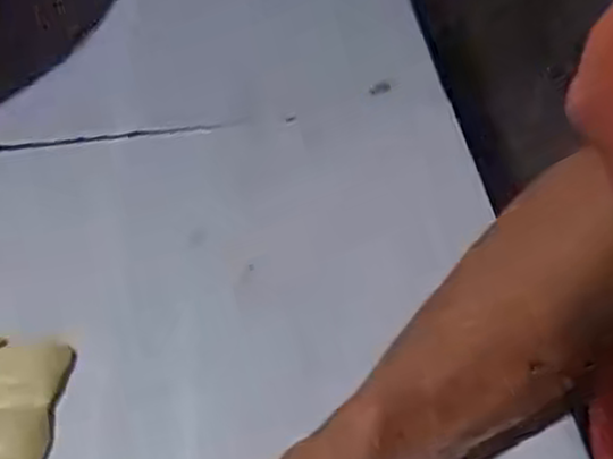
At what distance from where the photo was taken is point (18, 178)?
1.819 feet

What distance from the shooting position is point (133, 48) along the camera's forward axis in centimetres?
73.0

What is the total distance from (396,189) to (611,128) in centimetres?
25.3

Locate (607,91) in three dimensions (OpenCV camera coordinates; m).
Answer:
(0.125, -0.059, 0.402)

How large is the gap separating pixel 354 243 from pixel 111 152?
19.1cm

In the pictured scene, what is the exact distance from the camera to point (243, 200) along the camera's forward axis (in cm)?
61.0

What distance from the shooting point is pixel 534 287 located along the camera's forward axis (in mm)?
386

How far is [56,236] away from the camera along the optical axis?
57.9cm

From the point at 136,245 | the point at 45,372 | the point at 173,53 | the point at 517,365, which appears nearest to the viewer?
the point at 517,365

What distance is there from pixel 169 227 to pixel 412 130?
0.189m

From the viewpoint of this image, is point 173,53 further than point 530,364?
Yes

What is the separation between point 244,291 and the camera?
25.23 inches

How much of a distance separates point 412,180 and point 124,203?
0.204m

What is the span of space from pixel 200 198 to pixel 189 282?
6.5 cm

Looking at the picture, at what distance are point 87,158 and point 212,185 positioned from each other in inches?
3.48

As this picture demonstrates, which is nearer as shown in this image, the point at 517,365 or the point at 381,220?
the point at 517,365

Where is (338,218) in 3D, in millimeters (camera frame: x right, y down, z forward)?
(21, -8, 636)

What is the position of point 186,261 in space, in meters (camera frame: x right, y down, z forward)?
(-0.084, 0.022, 0.616)

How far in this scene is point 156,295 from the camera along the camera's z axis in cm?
62.1

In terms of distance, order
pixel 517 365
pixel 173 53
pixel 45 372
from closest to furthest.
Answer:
pixel 517 365 < pixel 45 372 < pixel 173 53

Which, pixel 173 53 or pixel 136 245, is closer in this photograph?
pixel 136 245

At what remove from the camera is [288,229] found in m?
0.628

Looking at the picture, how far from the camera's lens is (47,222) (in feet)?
1.879
